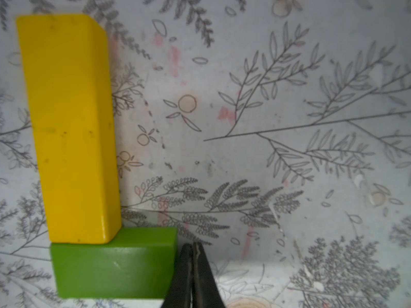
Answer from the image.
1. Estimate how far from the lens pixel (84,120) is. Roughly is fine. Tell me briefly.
That's 67 millimetres.
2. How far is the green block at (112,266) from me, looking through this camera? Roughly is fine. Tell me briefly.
The depth is 80 millimetres.
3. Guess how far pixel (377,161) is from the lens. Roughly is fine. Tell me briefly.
It's 93 millimetres away.
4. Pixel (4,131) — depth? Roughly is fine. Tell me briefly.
80 millimetres from the camera.
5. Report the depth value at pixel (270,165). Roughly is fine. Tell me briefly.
About 90 millimetres from the camera.
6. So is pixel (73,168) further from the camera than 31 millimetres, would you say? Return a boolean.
true
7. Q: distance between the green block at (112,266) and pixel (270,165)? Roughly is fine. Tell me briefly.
90 millimetres or so.
